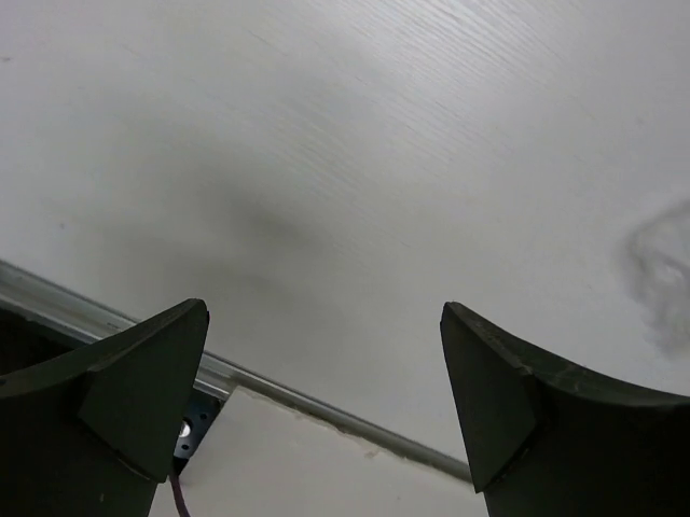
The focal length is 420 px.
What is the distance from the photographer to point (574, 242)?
30.8cm

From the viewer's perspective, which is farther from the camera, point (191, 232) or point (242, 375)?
point (242, 375)

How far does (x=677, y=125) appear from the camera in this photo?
276 mm

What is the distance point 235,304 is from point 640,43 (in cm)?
31.7

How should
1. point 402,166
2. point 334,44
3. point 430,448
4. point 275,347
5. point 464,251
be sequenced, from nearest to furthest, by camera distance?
1. point 334,44
2. point 402,166
3. point 464,251
4. point 275,347
5. point 430,448

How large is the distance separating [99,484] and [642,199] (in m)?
0.350

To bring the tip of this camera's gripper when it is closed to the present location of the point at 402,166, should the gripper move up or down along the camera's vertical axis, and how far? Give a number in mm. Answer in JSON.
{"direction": "up", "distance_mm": 81}

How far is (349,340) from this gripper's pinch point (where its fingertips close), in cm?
19.3

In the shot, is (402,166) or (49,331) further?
(49,331)

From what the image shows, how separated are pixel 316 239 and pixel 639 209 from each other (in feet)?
0.760

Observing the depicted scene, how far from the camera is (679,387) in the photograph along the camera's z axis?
366mm

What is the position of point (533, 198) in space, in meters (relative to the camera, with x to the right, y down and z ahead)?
(0.137, -0.045, 0.293)

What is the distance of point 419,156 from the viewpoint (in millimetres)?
280

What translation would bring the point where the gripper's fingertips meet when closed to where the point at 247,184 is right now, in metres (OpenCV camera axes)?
(-0.055, -0.069, 0.135)

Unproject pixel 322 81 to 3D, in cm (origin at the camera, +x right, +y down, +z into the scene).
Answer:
(-0.9, -11.2, 26.0)

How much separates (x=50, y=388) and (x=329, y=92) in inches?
9.22

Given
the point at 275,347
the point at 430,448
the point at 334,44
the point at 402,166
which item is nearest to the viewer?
the point at 334,44

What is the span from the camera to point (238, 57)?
0.253m

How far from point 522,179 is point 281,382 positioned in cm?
24.1

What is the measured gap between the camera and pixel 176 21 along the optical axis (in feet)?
0.803

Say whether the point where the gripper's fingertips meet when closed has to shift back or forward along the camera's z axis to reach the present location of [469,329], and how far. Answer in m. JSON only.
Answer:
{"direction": "back", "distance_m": 0.031}

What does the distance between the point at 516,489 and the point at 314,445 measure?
31.3 centimetres

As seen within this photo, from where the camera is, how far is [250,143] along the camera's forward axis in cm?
27.4

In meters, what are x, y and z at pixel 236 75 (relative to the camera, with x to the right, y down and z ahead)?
(-0.061, -0.114, 0.257)

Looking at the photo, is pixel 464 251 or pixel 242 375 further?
pixel 242 375

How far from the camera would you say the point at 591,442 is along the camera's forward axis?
0.062 m

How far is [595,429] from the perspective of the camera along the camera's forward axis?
0.061 m
